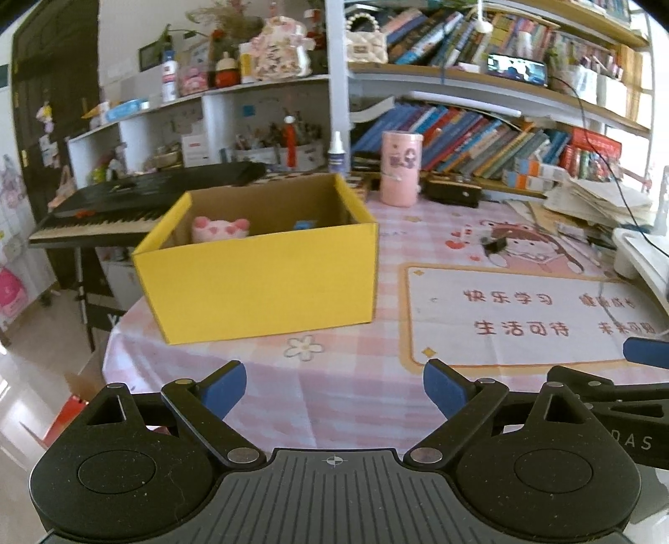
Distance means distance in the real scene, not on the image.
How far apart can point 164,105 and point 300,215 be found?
74.0cm

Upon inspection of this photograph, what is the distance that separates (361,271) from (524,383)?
19.9 cm

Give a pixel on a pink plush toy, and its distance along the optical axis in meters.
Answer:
(220, 229), 0.406 meters

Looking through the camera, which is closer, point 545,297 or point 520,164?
point 545,297

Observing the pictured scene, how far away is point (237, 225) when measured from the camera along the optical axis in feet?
1.401

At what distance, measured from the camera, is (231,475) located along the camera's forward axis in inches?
2.07

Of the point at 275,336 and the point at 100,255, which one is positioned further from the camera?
the point at 100,255

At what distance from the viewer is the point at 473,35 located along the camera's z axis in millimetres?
547

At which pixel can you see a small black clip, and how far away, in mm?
(496,245), 471 mm

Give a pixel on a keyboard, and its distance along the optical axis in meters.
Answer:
(104,217), 0.702 meters

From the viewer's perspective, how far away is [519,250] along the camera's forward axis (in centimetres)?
48.6

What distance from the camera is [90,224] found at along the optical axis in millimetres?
683

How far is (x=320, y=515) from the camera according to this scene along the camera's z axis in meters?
0.044

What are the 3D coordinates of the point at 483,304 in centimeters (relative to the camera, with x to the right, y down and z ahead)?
(18.3, 1.9, 36.2)

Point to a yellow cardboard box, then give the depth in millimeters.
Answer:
[267, 276], 285 millimeters

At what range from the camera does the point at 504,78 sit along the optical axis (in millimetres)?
558

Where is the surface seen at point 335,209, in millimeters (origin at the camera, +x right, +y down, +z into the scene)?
(-1, -121, 467)

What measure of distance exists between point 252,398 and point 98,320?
1.092 m

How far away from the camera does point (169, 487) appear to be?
46 millimetres

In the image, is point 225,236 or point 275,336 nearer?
point 275,336

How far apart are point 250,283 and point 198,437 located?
230mm
